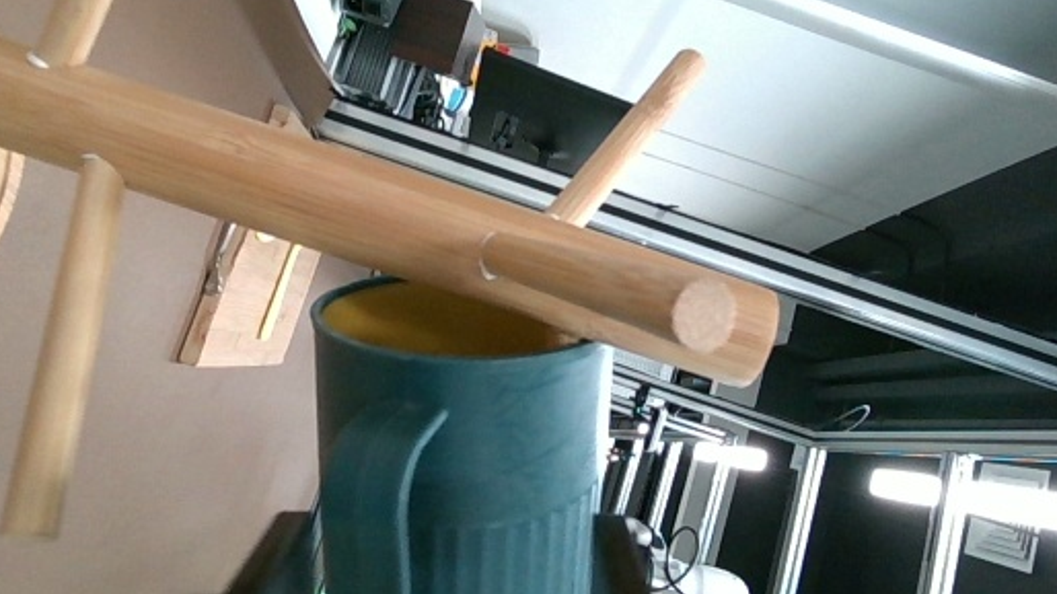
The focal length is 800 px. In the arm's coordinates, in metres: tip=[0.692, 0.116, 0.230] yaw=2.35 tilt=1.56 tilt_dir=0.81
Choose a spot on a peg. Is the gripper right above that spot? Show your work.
Peg: at (620, 138)
Where the gripper would land: (453, 550)
Error right in the picture ≈ 0.097 m
Error up in the picture ≈ -0.054 m, ignoring height (the point only appears above the landing spot because of the viewpoint)
Picture right, in the arm's axes = (cos(yaw), sin(yaw)) = (cos(2.35), sin(2.35)) = (-0.703, 0.711)
Picture up, in the arm's axes = (-sin(yaw), cos(yaw)) = (-0.711, -0.703)
Move = error right · picture right + error up · picture up = 0.097 · (-0.703, 0.711) + (-0.054) · (-0.711, -0.703) = (-0.030, 0.107) m
New position = tip + move = (0.692, 0.116) + (-0.030, 0.107) = (0.662, 0.223) m
Length of the move = √((-0.030)² + 0.107²) = 0.111 m
Lined up (within 0.02 m)? 0.111 ≥ 0.02, so no
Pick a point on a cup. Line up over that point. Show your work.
Cup: at (457, 518)
Where the gripper would land: (453, 550)
Error right in the picture ≈ 0.011 m
Error up in the picture ≈ 0.011 m
Picture right, in the arm's axes = (cos(yaw), sin(yaw)) = (cos(2.35), sin(2.35)) = (-0.703, 0.711)
Picture up, in the arm's axes = (-sin(yaw), cos(yaw)) = (-0.711, -0.703)
Move = error right · picture right + error up · picture up = 0.011 · (-0.703, 0.711) + 0.011 · (-0.711, -0.703) = (-0.016, 0.000) m
New position = tip + move = (0.692, 0.116) + (-0.016, 0.000) = (0.676, 0.116) m
Length of the move = √((-0.016)² + 0.000²) = 0.016 m
Lined up to begin with (within 0.02 m)? 0.016 < 0.02, so yes
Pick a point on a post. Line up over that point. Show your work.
Post: at (293, 190)
Where the gripper would land: (453, 550)
Error right in the picture ≈ 0.060 m, ignoring height (the point only appears left of the landing spot because of the viewpoint)
Error up in the picture ≈ -0.016 m, ignoring height (the point only appears above the landing spot because of the viewpoint)
Picture right, in the arm's axes = (cos(yaw), sin(yaw)) = (cos(2.35), sin(2.35)) = (-0.703, 0.711)
Picture up, in the arm's axes = (-sin(yaw), cos(yaw)) = (-0.711, -0.703)
Move = error right · picture right + error up · picture up = 0.060 · (-0.703, 0.711) + (-0.016) · (-0.711, -0.703) = (-0.031, 0.054) m
New position = tip + move = (0.692, 0.116) + (-0.031, 0.054) = (0.661, 0.170) m
Length of the move = √((-0.031)² + 0.054²) = 0.062 m
Lined up to begin with (within 0.02 m)? 0.062 ≥ 0.02, so no
